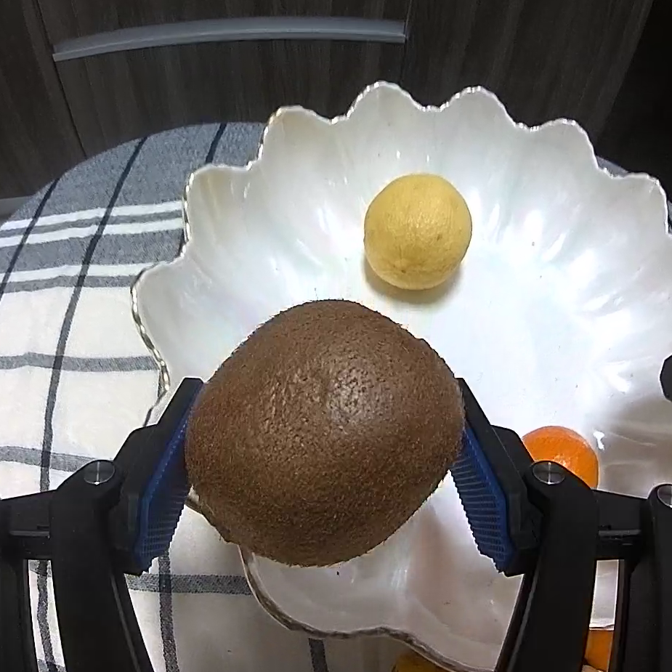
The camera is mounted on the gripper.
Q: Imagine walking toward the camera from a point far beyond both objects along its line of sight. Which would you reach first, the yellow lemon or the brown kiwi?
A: The yellow lemon.
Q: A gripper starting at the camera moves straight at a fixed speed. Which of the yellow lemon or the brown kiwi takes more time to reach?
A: The yellow lemon.
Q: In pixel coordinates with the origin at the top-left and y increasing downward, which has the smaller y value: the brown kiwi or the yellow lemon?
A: The yellow lemon.
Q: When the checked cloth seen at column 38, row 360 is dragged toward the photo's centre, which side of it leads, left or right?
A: Right.
